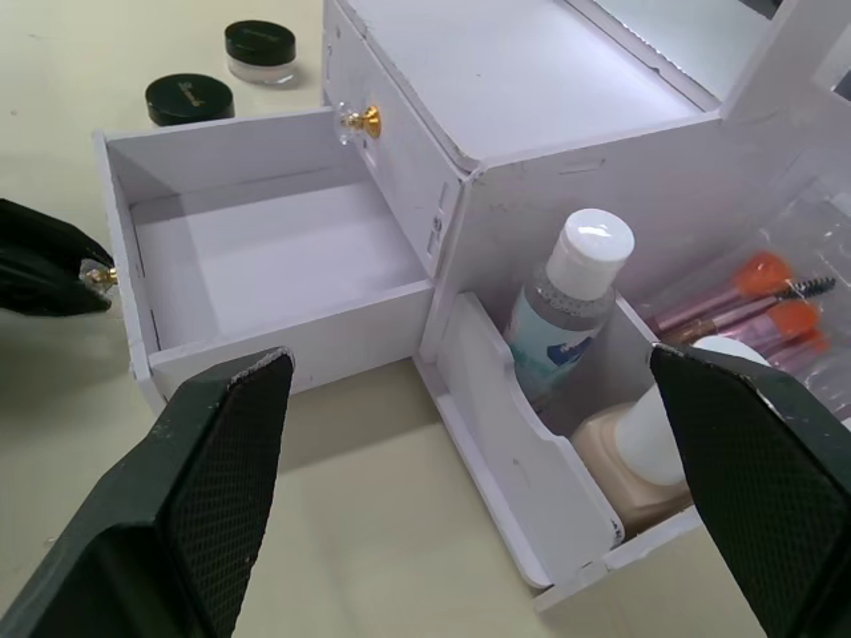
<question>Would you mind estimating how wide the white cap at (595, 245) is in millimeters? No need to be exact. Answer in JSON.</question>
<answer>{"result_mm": 21}</answer>
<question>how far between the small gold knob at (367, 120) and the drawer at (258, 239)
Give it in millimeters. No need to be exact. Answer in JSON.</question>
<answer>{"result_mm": 93}</answer>
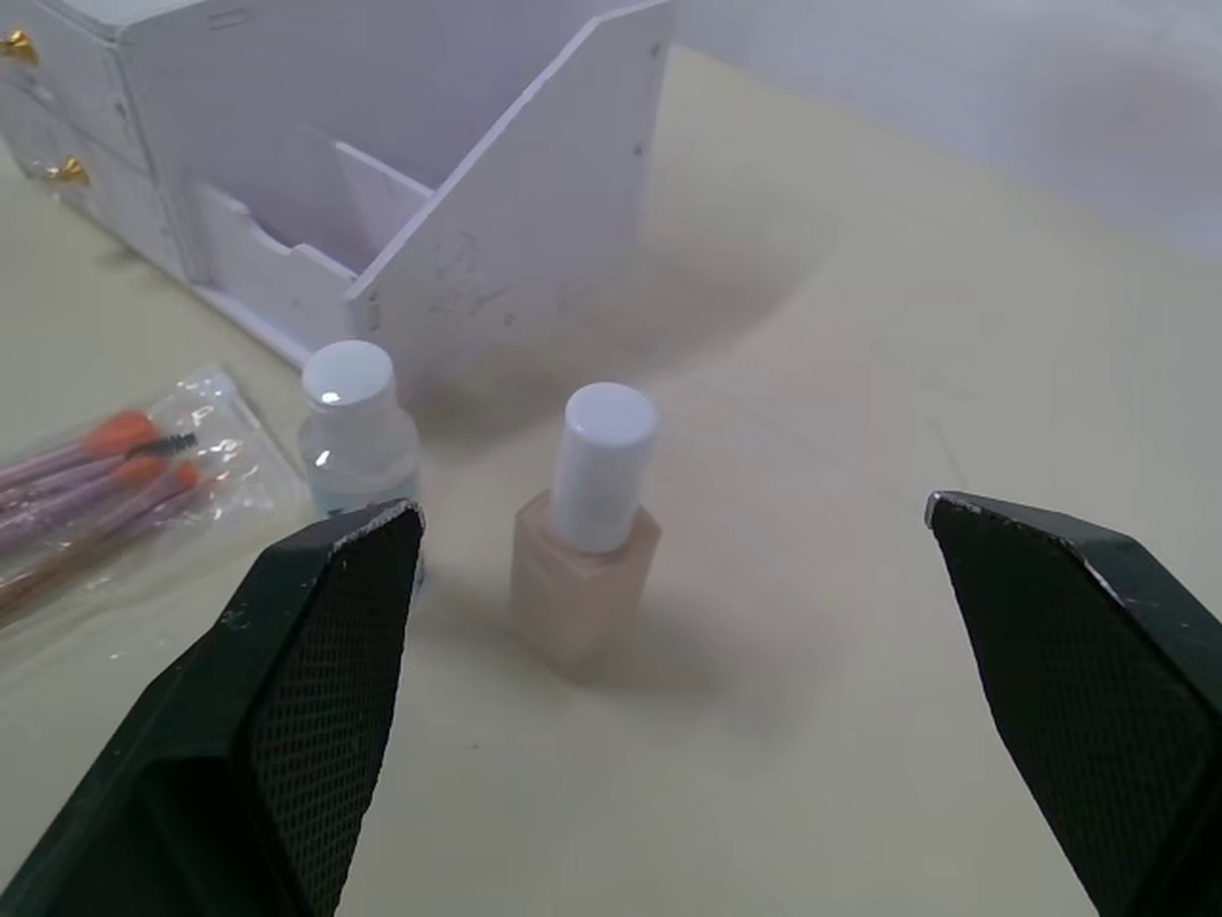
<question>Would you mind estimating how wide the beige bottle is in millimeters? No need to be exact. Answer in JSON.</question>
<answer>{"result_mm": 40}</answer>
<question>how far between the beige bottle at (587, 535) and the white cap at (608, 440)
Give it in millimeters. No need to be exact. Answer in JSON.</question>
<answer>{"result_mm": 37}</answer>
